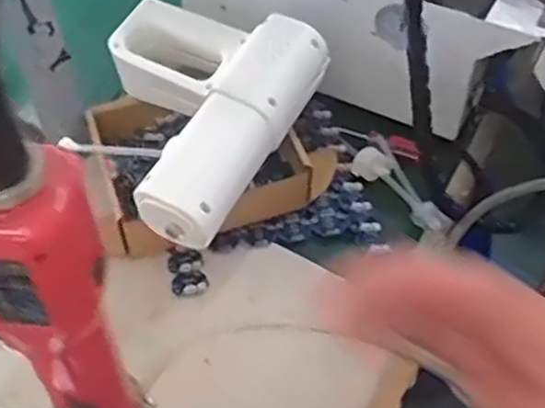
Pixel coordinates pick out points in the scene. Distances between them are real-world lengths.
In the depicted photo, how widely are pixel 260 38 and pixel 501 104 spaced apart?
0.802ft

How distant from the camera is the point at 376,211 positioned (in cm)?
62.2

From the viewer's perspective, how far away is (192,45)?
1.997 ft

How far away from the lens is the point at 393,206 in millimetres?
624

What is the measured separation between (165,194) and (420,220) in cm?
23.1

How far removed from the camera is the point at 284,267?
0.591 m

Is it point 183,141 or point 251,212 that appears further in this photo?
point 251,212

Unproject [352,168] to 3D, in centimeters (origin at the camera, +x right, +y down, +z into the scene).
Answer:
(7.0, -3.3, 64.6)

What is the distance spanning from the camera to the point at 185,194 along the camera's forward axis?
0.501m

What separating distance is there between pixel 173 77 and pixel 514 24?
0.275m

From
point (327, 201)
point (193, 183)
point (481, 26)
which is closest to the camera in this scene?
point (193, 183)

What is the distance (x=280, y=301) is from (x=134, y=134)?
202 mm

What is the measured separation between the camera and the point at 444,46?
594 mm

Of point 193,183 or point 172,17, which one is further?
point 172,17

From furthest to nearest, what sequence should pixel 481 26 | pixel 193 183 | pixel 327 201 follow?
pixel 327 201, pixel 481 26, pixel 193 183

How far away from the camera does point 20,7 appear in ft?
1.644

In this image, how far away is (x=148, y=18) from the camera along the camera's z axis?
0.616 m

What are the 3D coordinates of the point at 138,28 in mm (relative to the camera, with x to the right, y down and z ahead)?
(-121, -158, 616)

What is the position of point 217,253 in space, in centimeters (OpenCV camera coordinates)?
(-4.7, 4.0, 59.9)

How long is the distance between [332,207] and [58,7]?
2.777 ft

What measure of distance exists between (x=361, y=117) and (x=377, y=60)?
0.067 meters

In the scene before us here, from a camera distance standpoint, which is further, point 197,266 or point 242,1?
point 242,1

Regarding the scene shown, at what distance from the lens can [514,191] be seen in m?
0.556
